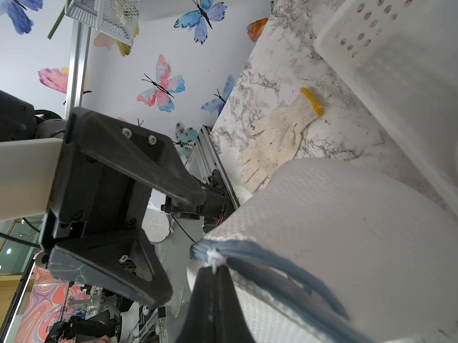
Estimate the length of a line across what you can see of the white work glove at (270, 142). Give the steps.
Real size ~ 19.9 cm
Opposite edges: (241, 171), (315, 99)
Size in the image = sqrt((315 - 241)**2 + (171 - 99)**2) = 103 px
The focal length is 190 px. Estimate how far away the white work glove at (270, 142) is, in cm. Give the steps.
Distance from the camera = focal length * real size / size in the image = 190 * 19.9 / 103 = 36.7 cm
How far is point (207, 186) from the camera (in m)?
0.50
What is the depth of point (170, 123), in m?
0.66
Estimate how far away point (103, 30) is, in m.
0.33
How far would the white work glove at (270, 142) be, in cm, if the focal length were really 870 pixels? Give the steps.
Distance from the camera = focal length * real size / size in the image = 870 * 19.9 / 103 = 168.1 cm
